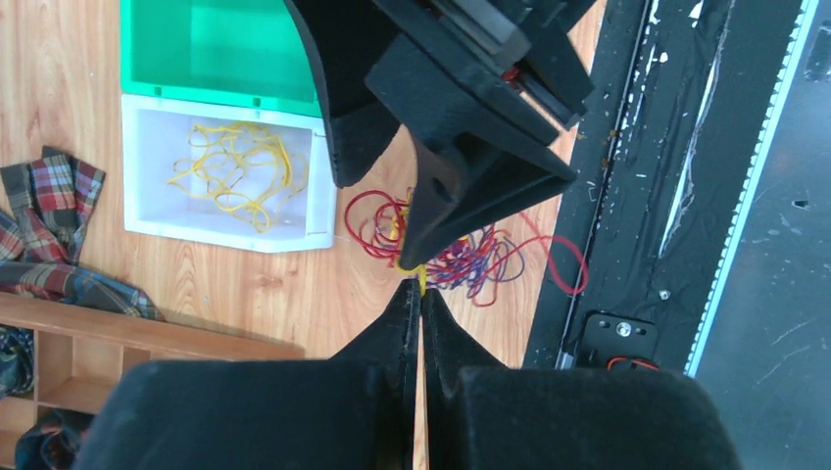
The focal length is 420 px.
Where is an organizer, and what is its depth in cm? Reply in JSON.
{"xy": [163, 212], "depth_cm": 41.0}
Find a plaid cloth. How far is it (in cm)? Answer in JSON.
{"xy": [53, 185], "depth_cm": 45.4}
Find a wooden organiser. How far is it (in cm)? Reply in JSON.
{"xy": [84, 374], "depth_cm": 47.5}
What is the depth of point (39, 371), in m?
0.43
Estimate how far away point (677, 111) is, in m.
0.38
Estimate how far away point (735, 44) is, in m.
0.36
